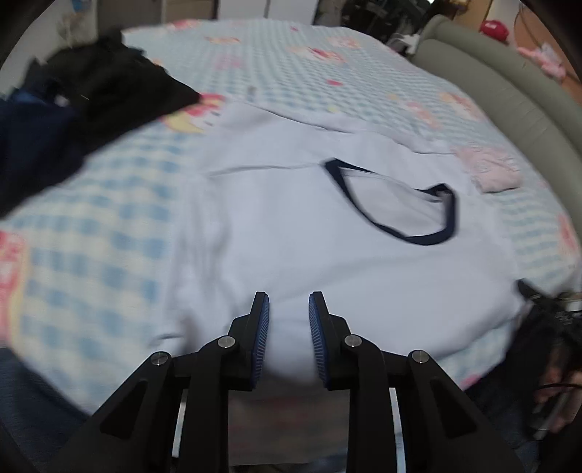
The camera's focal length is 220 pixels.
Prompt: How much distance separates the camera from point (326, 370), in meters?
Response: 0.07m.

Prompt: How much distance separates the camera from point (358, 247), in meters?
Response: 0.15m.

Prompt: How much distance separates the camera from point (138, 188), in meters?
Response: 0.15m.

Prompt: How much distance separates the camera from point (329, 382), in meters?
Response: 0.07m.

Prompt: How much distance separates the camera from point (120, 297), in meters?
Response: 0.10m.

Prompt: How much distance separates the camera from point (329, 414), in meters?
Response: 0.11m.

